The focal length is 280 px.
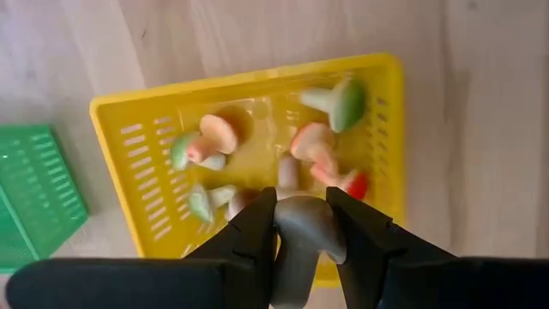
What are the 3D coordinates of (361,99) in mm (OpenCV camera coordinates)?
(44, -30, 145)

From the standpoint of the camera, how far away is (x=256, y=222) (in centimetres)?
7.5

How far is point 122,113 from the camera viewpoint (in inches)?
6.06

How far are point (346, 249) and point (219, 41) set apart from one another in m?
0.149

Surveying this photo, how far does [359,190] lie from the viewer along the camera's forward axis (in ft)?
0.521

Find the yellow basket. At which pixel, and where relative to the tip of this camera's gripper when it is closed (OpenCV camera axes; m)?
(120, 129), offset (-0.098, -0.035, 0.046)

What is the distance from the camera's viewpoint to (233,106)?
18.3 centimetres

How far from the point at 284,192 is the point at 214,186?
5.4 centimetres

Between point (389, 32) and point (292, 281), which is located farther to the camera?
point (389, 32)

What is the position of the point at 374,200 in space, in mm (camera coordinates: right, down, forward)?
(57, 25, 161)

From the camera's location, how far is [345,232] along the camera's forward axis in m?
0.084

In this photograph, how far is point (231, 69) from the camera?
0.180m

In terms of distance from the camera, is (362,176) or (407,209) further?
(407,209)

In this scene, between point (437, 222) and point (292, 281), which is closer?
point (292, 281)

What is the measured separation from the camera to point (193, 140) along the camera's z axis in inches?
6.78

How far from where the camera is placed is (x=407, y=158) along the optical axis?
6.75 inches

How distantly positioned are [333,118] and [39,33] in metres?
0.225

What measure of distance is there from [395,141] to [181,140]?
0.126 meters
